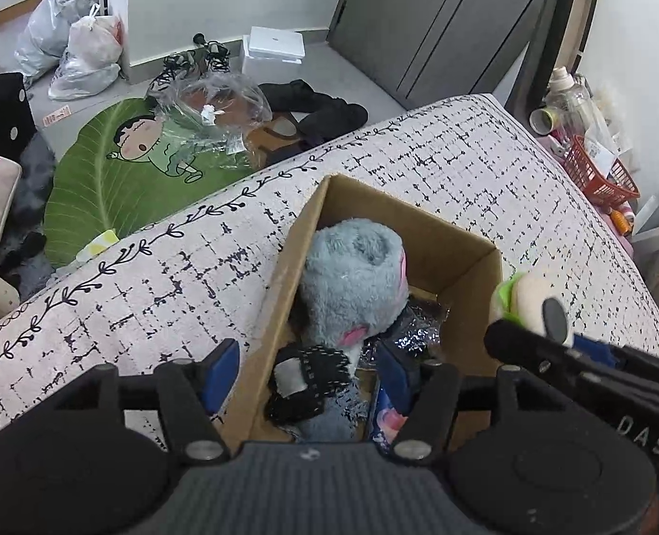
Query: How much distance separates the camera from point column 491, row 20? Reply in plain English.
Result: The range from the camera to point column 491, row 20 is 0.857 m.
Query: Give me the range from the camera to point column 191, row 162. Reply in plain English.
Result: From the viewpoint of this photo, point column 191, row 162 is 0.846 m away.
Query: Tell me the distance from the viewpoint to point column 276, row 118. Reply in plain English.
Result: The depth at point column 276, row 118 is 1.000 m.
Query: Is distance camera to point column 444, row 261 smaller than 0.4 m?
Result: Yes.
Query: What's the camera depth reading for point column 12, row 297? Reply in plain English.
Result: The image puts point column 12, row 297 at a depth of 0.360 m.
